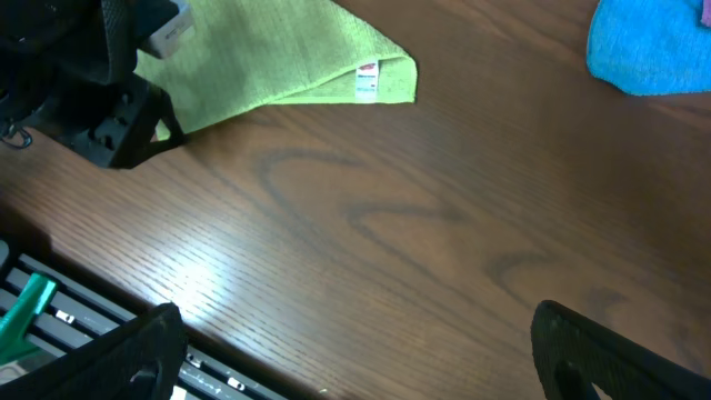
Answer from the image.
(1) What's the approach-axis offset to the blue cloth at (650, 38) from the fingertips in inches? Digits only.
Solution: 12.3
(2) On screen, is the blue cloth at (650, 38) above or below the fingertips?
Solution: above
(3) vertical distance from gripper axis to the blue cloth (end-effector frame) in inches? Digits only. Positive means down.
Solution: -2.7
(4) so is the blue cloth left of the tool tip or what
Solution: no
